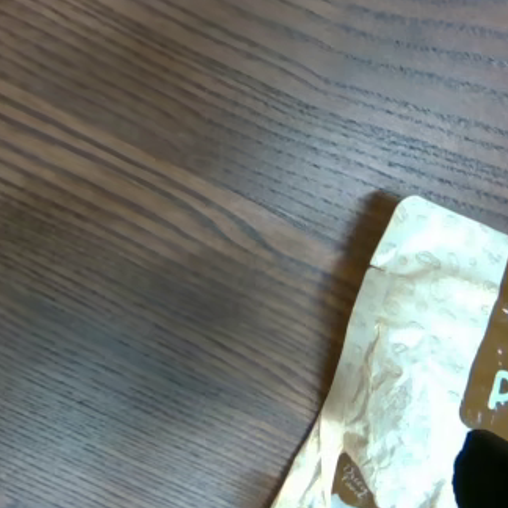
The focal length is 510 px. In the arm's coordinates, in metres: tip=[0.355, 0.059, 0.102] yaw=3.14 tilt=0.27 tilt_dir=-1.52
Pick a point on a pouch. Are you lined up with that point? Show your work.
Pouch: pixel (488, 380)
Where the gripper would land: (209, 306)
Error right in the image ≈ 0.095 m
Error up in the image ≈ -0.016 m
Image right, in the arm's axes = (cos(yaw), sin(yaw)) = (cos(3.14), sin(3.14)) = (-1.000, 0.002)
Image up, in the arm's axes = (-sin(yaw), cos(yaw)) = (-0.002, -1.000)
Move = error right × image right + error up × image up = 0.095 × (-1.000, 0.002) + (-0.016) × (-0.002, -1.000) = (-0.095, 0.016) m
Target = tip + move = (0.355, 0.059) + (-0.095, 0.016) = (0.260, 0.075) m
Distance to move = √((-0.095)² + 0.016²) = 0.096 m
Lined up (within 0.02 m)? 0.096 ≥ 0.02, so no
